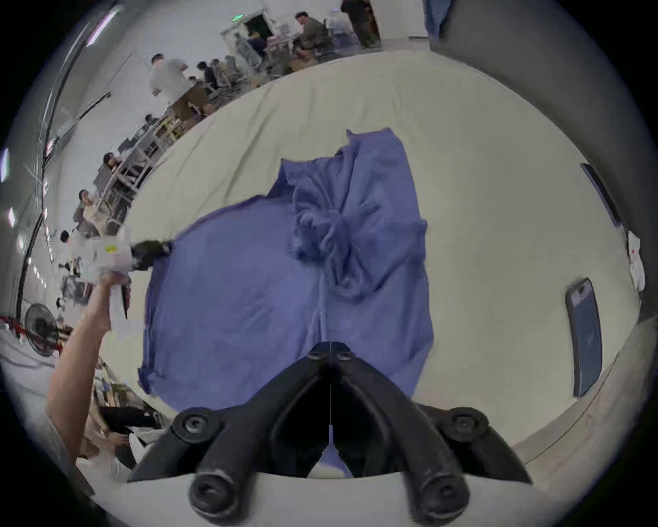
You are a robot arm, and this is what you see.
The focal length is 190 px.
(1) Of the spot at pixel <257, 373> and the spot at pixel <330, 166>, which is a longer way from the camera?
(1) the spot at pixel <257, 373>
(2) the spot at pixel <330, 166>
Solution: (2) the spot at pixel <330, 166>
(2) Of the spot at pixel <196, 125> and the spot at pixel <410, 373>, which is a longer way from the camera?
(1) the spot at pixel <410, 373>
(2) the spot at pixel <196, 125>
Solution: (2) the spot at pixel <196, 125>
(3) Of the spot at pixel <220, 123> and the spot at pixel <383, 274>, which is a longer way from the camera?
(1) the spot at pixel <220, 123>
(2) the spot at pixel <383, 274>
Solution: (1) the spot at pixel <220, 123>
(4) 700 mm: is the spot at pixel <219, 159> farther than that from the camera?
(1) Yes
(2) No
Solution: (2) No
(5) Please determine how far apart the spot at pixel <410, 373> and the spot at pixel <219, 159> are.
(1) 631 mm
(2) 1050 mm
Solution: (1) 631 mm
